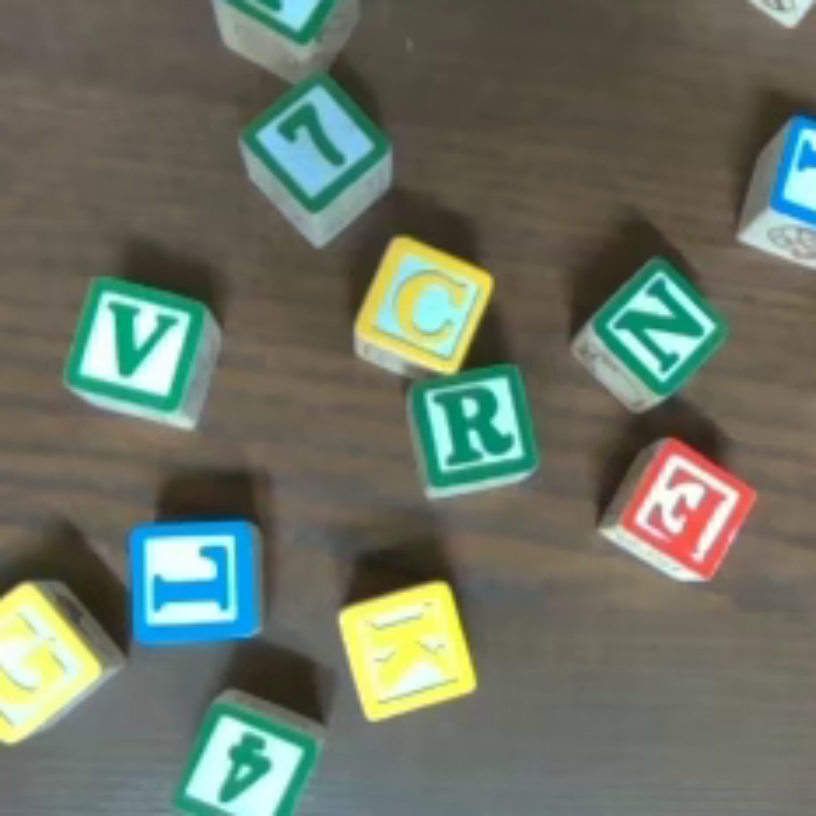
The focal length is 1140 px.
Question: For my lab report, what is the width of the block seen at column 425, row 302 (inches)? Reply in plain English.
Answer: Measured across, the block seen at column 425, row 302 comes to 1.2 inches.

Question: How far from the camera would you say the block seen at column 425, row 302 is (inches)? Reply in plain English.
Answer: Seen from the camera, the block seen at column 425, row 302 lies at a depth of 12.0 inches.

